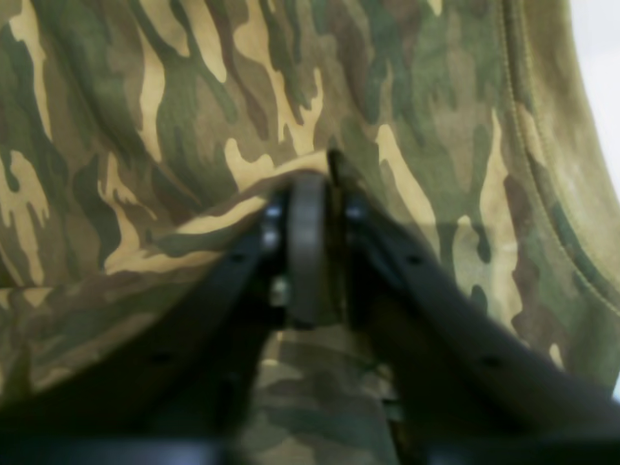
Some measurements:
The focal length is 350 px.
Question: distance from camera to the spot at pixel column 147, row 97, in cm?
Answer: 16.8

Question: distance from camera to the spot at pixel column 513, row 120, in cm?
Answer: 13.5

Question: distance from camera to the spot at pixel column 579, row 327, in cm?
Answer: 13.8

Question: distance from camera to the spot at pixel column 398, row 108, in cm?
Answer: 14.6

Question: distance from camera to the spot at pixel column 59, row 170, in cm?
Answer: 18.9

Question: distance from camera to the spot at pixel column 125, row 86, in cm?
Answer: 17.0

